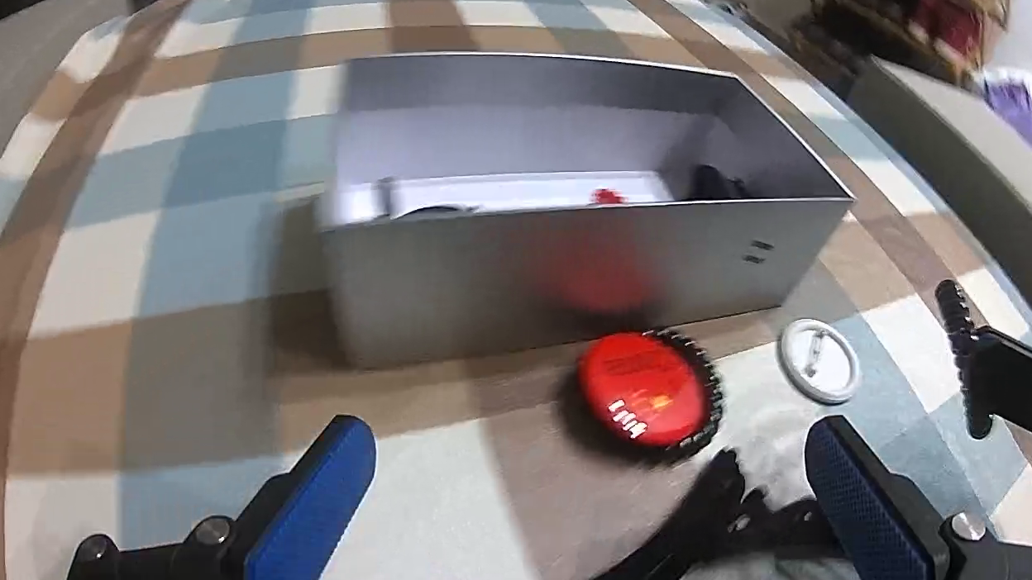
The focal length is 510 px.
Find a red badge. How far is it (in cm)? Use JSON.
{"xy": [645, 396], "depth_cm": 15.7}
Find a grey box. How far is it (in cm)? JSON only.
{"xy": [556, 285], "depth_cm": 15.4}
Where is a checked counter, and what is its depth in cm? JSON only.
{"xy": [176, 211], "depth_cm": 17.3}
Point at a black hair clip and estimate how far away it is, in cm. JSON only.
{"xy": [639, 566], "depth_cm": 12.4}
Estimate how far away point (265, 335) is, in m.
0.15
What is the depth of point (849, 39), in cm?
139.0
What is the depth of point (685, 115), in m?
0.24
